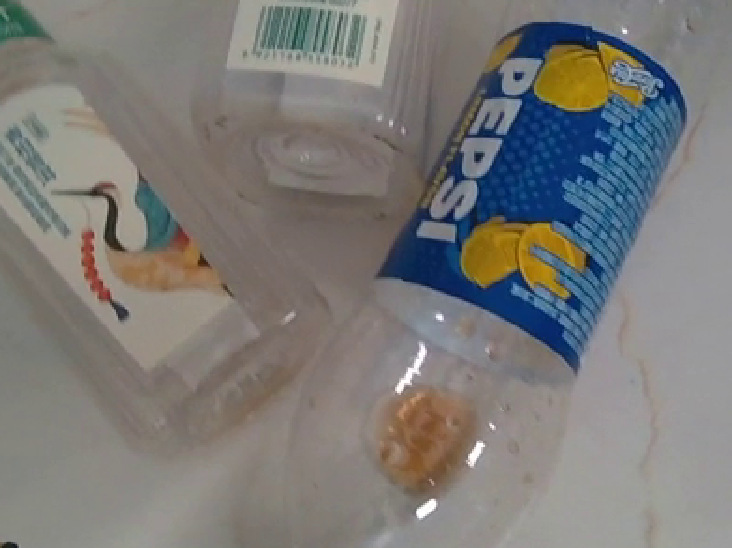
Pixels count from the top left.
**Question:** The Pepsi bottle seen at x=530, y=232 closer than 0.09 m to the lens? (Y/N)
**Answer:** N.

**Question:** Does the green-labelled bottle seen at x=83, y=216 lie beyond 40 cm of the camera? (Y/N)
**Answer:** N.

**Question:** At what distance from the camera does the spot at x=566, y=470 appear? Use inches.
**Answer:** Around 8.2 in.

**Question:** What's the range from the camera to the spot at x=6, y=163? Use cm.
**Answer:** 17.7 cm from the camera.

